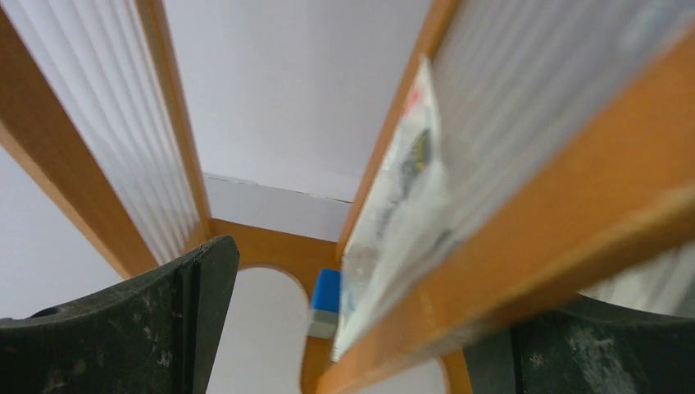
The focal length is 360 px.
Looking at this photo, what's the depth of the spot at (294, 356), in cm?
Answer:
38.9 cm
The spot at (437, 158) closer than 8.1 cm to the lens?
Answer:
no
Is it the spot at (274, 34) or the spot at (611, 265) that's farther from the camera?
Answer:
the spot at (274, 34)
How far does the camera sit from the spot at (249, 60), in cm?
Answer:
27.5 cm
